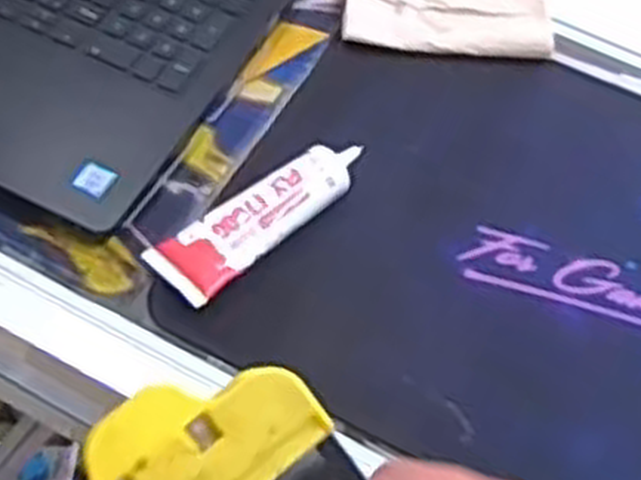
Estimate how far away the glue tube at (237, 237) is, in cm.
57.0
